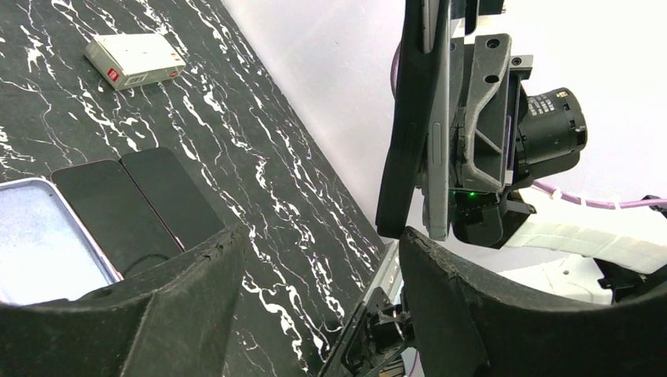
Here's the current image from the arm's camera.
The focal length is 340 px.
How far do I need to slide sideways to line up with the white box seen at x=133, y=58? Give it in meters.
Left by 0.237 meters.

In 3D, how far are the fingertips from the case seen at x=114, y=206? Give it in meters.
0.281 meters.

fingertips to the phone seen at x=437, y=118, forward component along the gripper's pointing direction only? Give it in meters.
0.012 meters.

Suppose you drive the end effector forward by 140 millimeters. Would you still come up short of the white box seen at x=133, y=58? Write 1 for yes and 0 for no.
1

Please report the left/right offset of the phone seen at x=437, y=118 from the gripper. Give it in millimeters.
Right by 40 millimeters.

